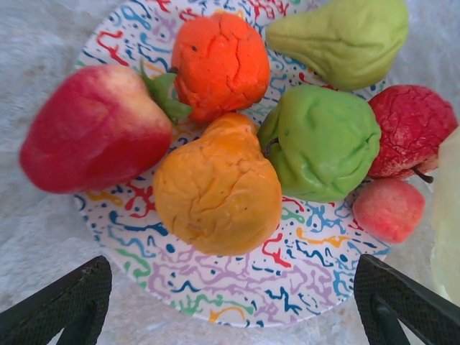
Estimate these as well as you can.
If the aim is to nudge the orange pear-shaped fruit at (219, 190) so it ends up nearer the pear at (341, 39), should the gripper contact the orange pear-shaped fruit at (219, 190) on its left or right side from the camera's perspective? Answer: left
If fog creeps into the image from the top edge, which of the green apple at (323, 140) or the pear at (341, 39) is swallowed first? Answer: the pear
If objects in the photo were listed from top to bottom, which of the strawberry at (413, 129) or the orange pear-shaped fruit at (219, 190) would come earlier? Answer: the strawberry
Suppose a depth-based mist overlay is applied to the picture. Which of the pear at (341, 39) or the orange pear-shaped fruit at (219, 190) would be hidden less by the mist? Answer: the orange pear-shaped fruit
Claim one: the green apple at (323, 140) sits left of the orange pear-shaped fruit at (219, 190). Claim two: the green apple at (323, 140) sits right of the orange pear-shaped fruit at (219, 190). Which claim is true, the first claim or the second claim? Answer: the second claim
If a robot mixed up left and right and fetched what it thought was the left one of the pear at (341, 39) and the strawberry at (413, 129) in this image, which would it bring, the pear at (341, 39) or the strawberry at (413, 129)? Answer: the strawberry
